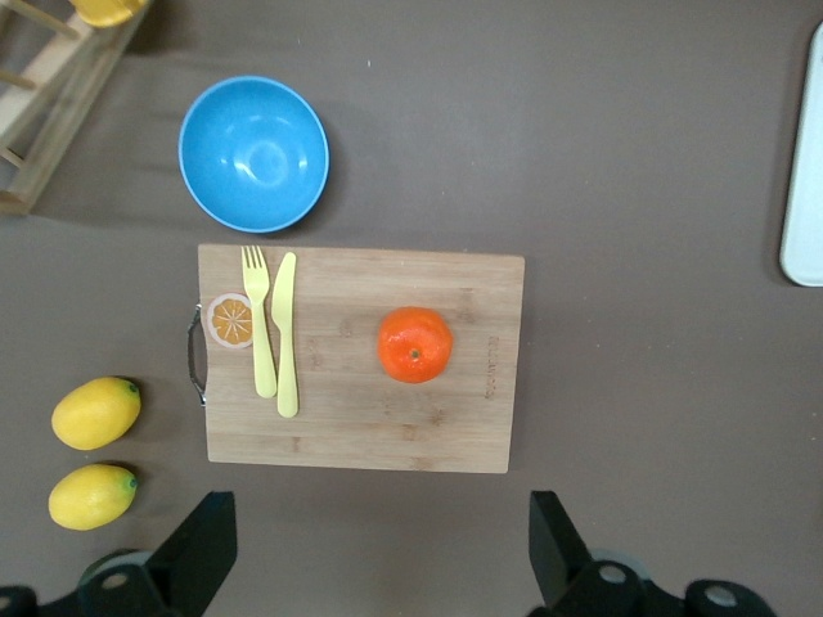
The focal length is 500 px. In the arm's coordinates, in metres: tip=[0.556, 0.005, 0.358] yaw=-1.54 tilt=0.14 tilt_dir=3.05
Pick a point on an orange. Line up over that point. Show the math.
Orange: at (416, 345)
Spot straight below the gripper: (411, 297)
Gap right in the picture ≈ 0.005 m
Gap up in the picture ≈ -0.034 m
Picture right, in the arm's axes = (cos(yaw), sin(yaw)) = (cos(-1.54), sin(-1.54)) = (0.031, -1.000)
Picture up, in the arm's axes = (-sin(yaw), cos(yaw)) = (1.000, 0.031)
Move = gap right · picture right + gap up · picture up = 0.005 · (0.031, -1.000) + (-0.034) · (1.000, 0.031) = (-0.034, -0.006) m
Goal = tip + move = (0.556, 0.005) + (-0.034, -0.006) = (0.522, -0.001) m
Length of the move = √((-0.034)² + (-0.006)²) = 0.035 m
Lined up to begin with (within 0.02 m)? 0.035 ≥ 0.02, so no
